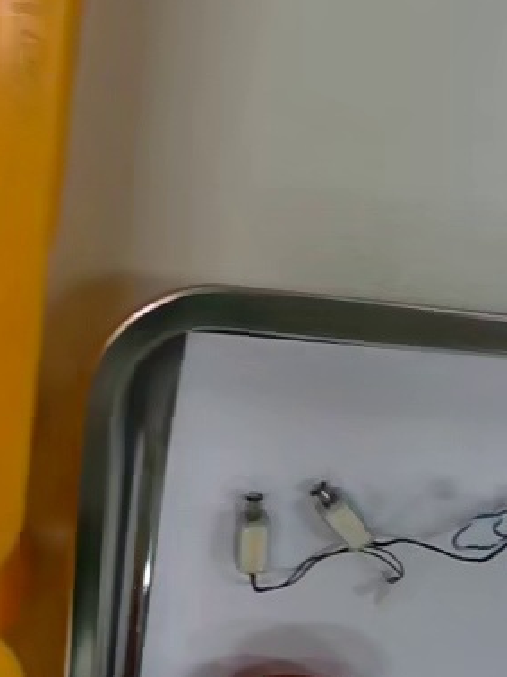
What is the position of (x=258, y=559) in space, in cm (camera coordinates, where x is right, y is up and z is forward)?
(0.2, -7.8, 24.3)

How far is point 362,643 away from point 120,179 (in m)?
0.196

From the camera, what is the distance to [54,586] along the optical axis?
241mm

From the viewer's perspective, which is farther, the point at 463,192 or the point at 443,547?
the point at 443,547

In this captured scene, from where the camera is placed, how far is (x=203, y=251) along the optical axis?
0.742 ft

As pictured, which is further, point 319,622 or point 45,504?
point 319,622

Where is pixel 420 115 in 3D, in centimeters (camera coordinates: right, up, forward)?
(5.1, 6.9, 22.8)

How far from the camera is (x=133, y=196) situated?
21.8 cm

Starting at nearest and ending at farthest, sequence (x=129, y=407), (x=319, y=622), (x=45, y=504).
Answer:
(x=129, y=407) → (x=45, y=504) → (x=319, y=622)

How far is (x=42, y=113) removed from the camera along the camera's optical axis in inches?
5.77

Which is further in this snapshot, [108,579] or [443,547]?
[443,547]

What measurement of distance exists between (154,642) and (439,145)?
0.659ft

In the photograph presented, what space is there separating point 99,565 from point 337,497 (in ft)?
0.291

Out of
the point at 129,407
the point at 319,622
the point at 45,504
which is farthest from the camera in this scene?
the point at 319,622

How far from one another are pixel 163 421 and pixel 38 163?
0.346ft

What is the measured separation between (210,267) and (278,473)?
76 mm

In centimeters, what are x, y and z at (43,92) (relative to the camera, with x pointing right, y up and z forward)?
(-4.3, 5.0, 14.5)

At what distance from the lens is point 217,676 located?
264mm

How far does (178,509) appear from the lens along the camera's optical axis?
0.799ft

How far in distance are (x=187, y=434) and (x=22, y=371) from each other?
0.088 metres

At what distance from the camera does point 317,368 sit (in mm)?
239

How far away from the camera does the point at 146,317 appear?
0.200m

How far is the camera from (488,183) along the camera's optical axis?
0.237 m
